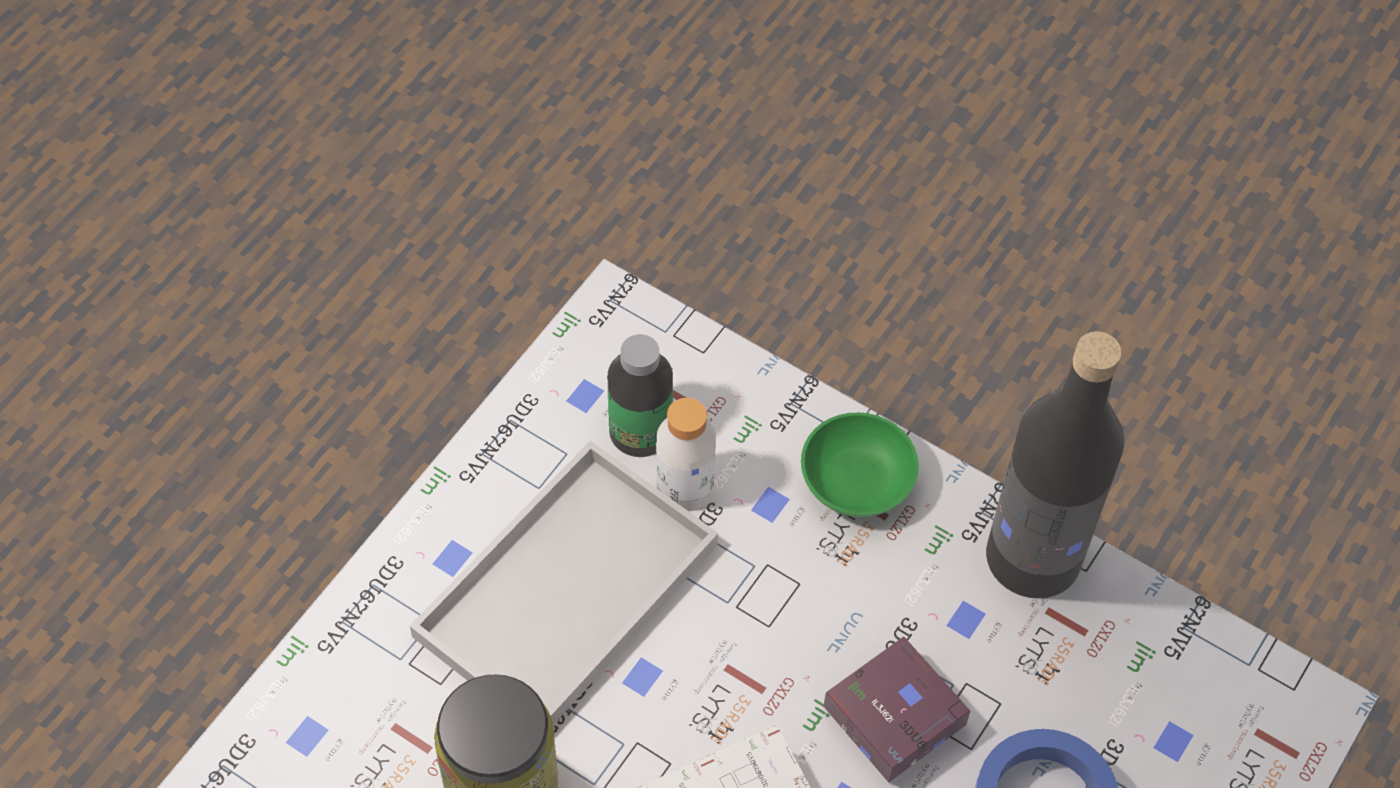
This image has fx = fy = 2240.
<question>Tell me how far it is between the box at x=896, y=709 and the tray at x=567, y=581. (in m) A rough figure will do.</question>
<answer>Roughly 0.3 m.</answer>
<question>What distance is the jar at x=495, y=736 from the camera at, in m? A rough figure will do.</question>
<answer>Looks like 1.6 m.</answer>
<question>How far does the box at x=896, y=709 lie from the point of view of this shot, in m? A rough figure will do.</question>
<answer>Close to 1.7 m.</answer>
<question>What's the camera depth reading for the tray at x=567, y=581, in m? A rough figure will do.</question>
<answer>I'd say 1.7 m.</answer>
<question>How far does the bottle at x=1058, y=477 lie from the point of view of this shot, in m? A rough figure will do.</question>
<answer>Maybe 1.6 m.</answer>
